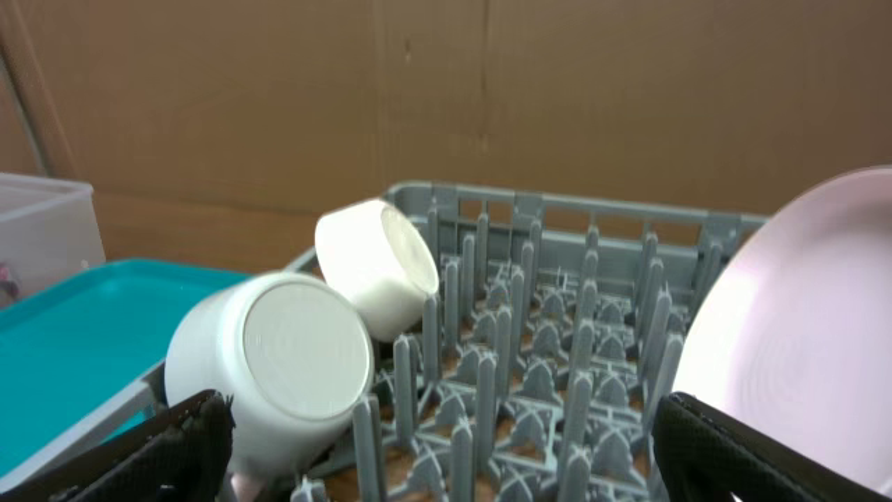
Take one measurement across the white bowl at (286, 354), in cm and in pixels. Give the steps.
True size ≈ 10.4 cm
Edges: (208, 298), (335, 437)
Size in the image = √((335 - 208)² + (437 - 298)²) = 188 px
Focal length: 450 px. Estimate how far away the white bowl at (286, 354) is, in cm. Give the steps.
Distance = focal length × true size / size in the image = 450 × 10.4 / 188 = 24.9 cm
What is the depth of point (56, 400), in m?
0.347
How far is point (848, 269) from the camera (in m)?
0.233
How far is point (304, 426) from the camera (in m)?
0.231
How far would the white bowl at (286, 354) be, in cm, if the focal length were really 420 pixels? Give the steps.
Distance = focal length × true size / size in the image = 420 × 10.4 / 188 = 23.2 cm
